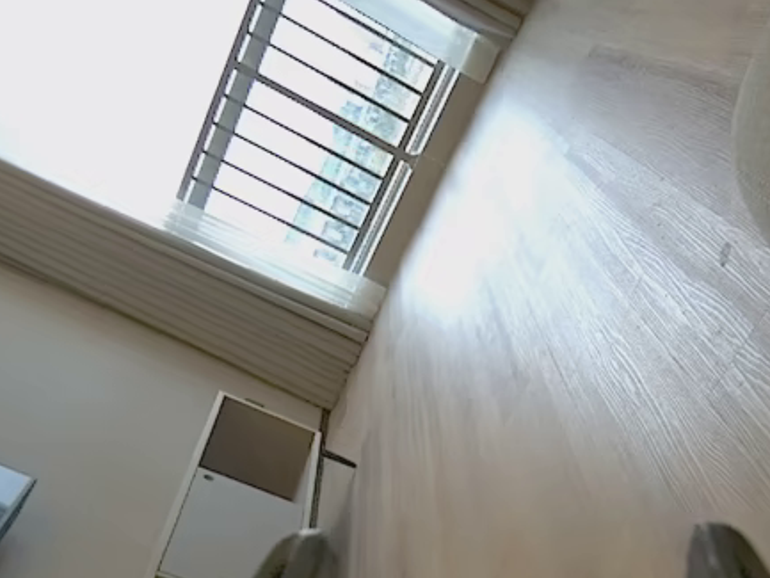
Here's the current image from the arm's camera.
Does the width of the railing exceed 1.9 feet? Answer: yes
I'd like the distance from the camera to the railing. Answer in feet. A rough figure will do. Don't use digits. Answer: twelve feet
